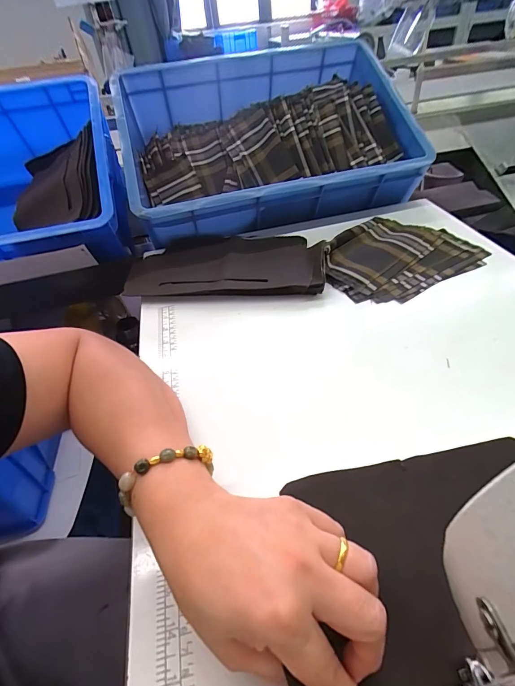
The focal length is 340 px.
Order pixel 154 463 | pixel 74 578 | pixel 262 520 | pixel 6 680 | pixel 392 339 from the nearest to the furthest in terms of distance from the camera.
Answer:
pixel 262 520 < pixel 154 463 < pixel 6 680 < pixel 74 578 < pixel 392 339

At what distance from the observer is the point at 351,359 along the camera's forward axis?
0.489 meters

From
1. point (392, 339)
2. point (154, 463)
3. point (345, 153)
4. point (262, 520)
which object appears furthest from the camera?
point (345, 153)

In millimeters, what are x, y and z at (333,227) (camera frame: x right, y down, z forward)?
(137, -206, 600)

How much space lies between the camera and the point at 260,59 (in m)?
0.637

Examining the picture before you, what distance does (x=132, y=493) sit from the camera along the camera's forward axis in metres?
0.229

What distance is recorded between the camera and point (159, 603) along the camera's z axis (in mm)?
232

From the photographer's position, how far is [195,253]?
1.827 ft

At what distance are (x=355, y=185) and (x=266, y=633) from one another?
0.618 metres

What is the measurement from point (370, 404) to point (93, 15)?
1375 millimetres

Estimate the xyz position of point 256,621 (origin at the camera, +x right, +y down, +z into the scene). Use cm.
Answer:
(0.0, 13.5, 16.3)

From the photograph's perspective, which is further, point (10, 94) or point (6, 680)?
point (10, 94)

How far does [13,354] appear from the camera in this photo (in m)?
0.264

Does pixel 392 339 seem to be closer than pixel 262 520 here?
No

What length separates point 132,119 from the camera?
2.010 feet

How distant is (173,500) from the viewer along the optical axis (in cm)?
21.7

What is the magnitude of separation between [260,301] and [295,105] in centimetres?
43.5

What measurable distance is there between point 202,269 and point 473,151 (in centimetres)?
80.2

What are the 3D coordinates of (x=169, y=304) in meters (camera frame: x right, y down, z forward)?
(-0.124, -0.054, 0.474)

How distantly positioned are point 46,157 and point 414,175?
28.43 inches

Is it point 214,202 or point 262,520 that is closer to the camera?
point 262,520

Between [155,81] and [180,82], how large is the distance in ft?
0.153

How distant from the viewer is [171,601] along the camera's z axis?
233 millimetres
